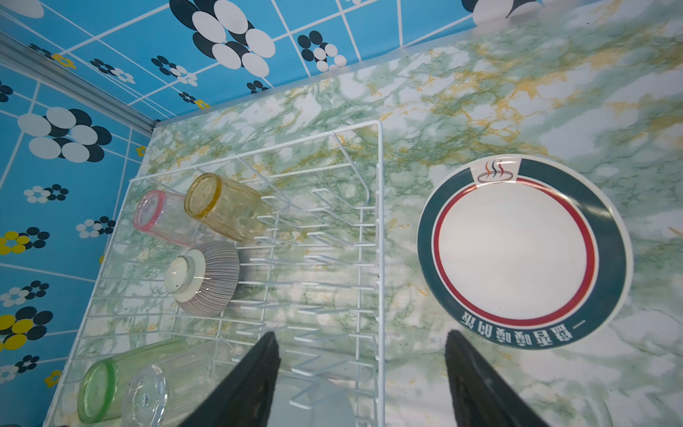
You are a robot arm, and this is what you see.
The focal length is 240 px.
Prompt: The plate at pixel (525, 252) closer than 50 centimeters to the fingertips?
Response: yes

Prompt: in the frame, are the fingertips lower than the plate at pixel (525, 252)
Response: yes

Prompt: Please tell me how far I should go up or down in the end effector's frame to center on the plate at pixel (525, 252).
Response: 6.7 centimeters down

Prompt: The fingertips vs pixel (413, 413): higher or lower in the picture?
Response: higher

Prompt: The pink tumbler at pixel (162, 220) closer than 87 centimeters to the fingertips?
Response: yes

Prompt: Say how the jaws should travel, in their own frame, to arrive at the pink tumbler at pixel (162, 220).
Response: 29.8 centimeters to the left; 9.1 centimeters down; 25.5 centimeters forward

